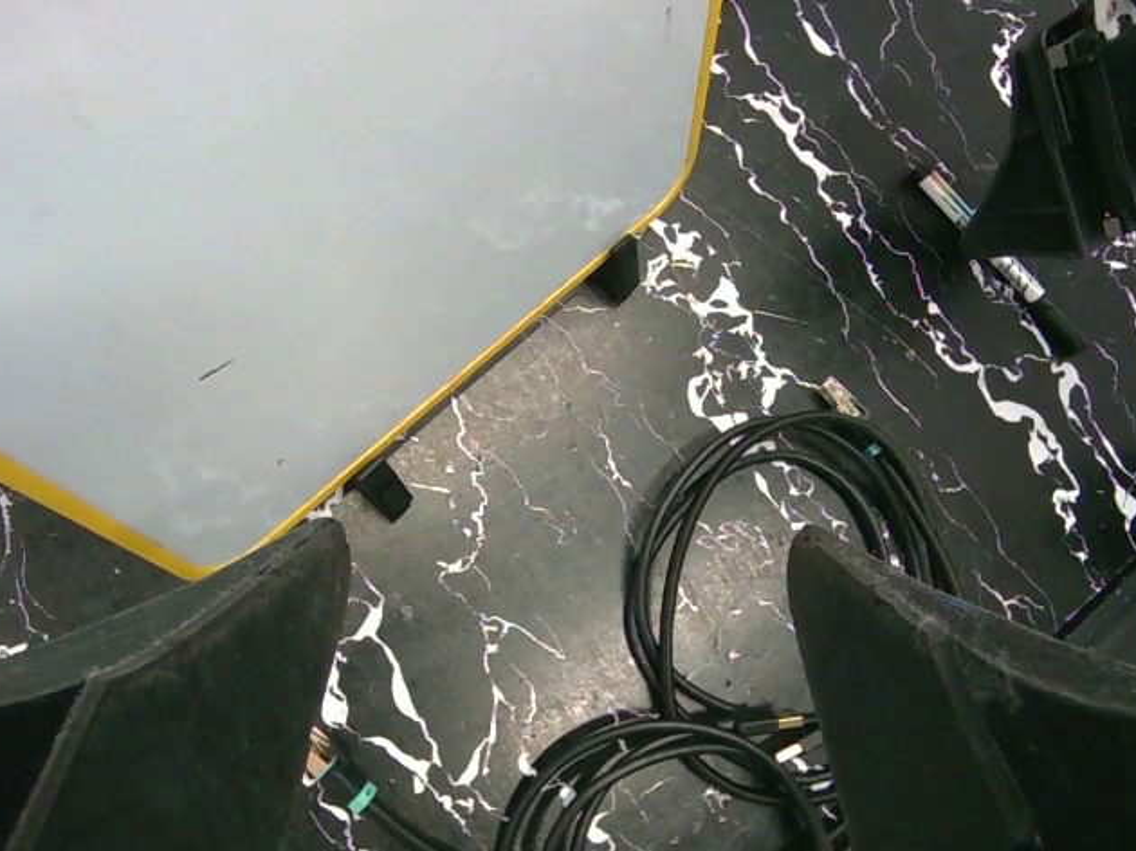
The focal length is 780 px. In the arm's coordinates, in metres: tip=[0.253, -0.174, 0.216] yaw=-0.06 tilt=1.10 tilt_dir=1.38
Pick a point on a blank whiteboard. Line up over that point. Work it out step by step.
Blank whiteboard: pixel (211, 217)
Spot straight below the gripper: (456, 574)
Offset right in the image ≈ -0.078 m
Offset up in the image ≈ 0.077 m
Image right, in the arm's axes = (cos(yaw), sin(yaw)) = (cos(-0.06), sin(-0.06)) = (0.998, -0.060)
Image up, in the arm's axes = (-sin(yaw), cos(yaw)) = (0.060, 0.998)
Move = offset right × image right + offset up × image up = -0.078 × (0.998, -0.060) + 0.077 × (0.060, 0.998) = (-0.073, 0.082) m
Goal = tip + move = (0.253, -0.174) + (-0.073, 0.082) = (0.180, -0.092) m
Length of the move = √((-0.073)² + 0.082²) = 0.110 m
Lined up before moving (within 0.02 m)? 0.110 ≥ 0.02, so no
